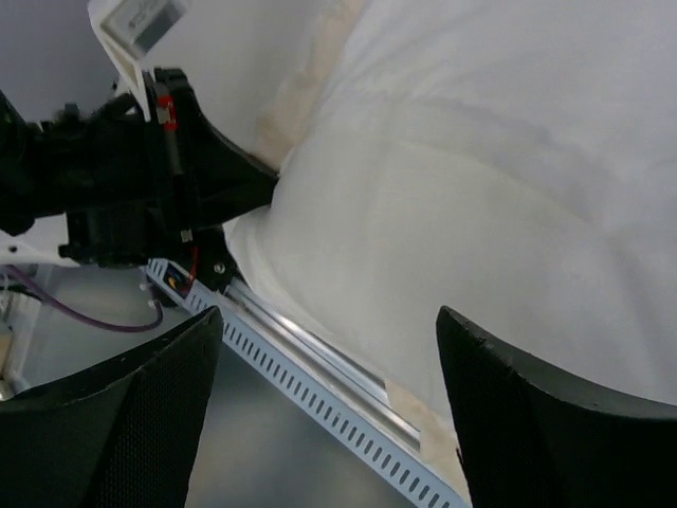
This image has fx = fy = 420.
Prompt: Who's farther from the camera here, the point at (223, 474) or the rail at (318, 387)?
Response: The point at (223, 474)

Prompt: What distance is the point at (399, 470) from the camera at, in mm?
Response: 411 mm

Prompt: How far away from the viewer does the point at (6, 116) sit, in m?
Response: 0.228 m

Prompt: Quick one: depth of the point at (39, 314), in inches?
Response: 28.5 in

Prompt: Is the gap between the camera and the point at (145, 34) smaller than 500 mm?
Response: Yes

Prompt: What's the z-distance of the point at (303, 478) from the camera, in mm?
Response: 466 mm

